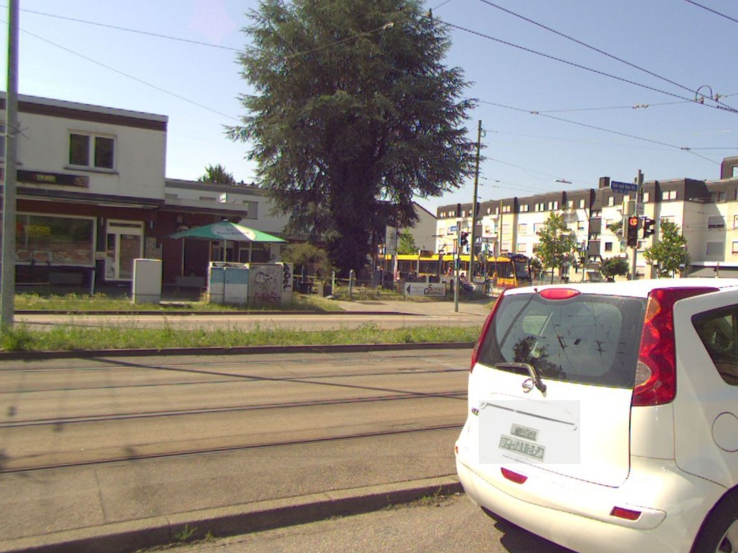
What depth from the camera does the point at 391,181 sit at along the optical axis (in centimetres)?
3572

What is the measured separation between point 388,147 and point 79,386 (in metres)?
28.0

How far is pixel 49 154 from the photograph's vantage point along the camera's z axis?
25175mm

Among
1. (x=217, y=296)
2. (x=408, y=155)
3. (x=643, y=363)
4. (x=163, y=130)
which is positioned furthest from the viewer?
(x=408, y=155)

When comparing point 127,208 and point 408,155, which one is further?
point 408,155

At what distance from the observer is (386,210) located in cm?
3915

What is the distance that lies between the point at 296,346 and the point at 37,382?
439 centimetres

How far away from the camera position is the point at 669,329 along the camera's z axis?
2.80m

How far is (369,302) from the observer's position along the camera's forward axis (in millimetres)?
25228

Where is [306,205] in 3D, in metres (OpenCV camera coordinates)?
(-3.34, -3.68, 35.44)

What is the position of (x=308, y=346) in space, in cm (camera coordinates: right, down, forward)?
(-104, 118, 1141)

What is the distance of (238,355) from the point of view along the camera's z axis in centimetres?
1033

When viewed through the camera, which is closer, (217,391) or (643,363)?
(643,363)

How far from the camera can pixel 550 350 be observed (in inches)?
147

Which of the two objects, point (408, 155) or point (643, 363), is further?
point (408, 155)

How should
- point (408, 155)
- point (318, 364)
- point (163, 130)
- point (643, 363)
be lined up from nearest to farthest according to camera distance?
point (643, 363) < point (318, 364) < point (163, 130) < point (408, 155)

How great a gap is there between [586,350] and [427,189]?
33649 millimetres

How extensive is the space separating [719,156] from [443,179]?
50.5m

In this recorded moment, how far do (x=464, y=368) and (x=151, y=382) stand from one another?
5283 millimetres

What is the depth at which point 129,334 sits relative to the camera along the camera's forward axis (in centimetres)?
1076

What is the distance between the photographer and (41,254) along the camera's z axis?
27.0 m

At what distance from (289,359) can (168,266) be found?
71.4ft

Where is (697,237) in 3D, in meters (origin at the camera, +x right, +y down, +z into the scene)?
(37.21, -4.25, 70.88)
